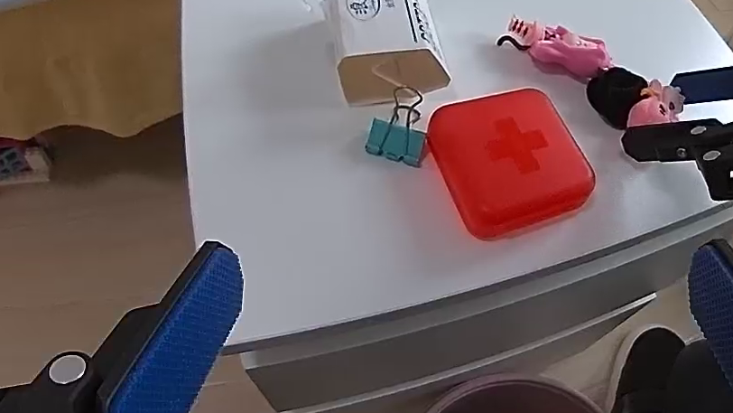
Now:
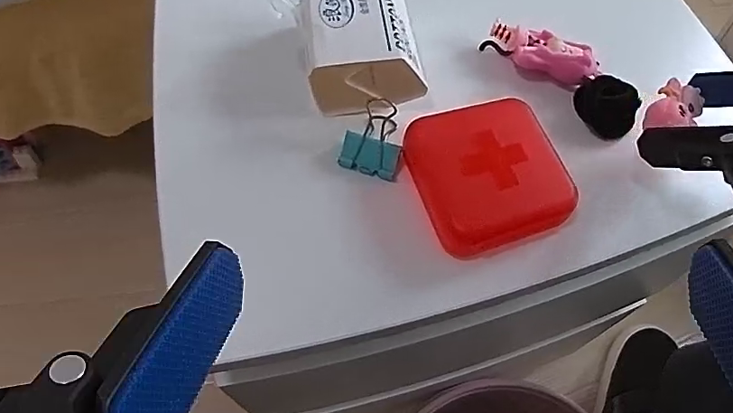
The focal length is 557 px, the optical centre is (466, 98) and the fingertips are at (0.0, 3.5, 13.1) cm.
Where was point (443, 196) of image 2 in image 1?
[467, 179]
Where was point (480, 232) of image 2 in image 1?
[504, 213]
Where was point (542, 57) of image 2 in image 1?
[559, 50]
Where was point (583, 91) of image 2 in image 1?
[596, 83]
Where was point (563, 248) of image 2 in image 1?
[583, 230]
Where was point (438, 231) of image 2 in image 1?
[462, 214]
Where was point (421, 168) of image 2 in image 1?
[445, 154]
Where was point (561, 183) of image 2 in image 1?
[579, 168]
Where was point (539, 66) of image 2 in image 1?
[555, 58]
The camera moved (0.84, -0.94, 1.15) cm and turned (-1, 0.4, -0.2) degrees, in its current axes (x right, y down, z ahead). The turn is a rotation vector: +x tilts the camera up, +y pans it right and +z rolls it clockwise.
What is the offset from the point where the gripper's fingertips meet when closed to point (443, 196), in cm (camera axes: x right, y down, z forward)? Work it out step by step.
Match in image 1: (467, 179)
Lens distortion: small
With the camera's turn undone = (467, 179) rotated by (1, -0.4, 0.2) degrees = (463, 169)
Shift in y = 169 - 196 = -27 px
Pixels from centre = 169 - 98 = 71 px
Depth = (focal length × move down - pixels from centre × move ahead) / shift = (557 × (-0.94) - 71 × 1.15) / (-27) = (-523.58 - 81.65) / (-27) = -605.23 / (-27) = 22.4 cm
Right of the camera = (x - centre x) × depth / focal length = (443 - 466) × 22.4 / 557 = -0.9 cm
Down from the camera = (y - centre y) × depth / focal length = (196 - 98) × 22.4 / 557 = 3.9 cm
From the fingertips = (right, down, depth) - fingertips = (-0.9, 3.9, 22.4) - (0.0, 3.5, 13.1) = (-0.9, 0.4, 9.3) cm
Between the fingers? no
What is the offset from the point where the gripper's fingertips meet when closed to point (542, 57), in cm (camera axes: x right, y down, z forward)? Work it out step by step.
Match in image 1: (559, 50)
Lens distortion: too large to triangulate
Depth by eye ≈ 28.1 cm
Right of the camera = (x - centre x) × depth / focal length = (542 - 466) × 28.1 / 557 = 3.8 cm
Down from the camera = (y - centre y) × depth / focal length = (57 - 98) × 28.1 / 557 = -2.1 cm
From the fingertips = (right, down, depth) - fingertips = (3.8, -2.1, 28.1) - (0.0, 3.5, 13.1) = (3.8, -5.6, 15.0) cm
Between the fingers? no
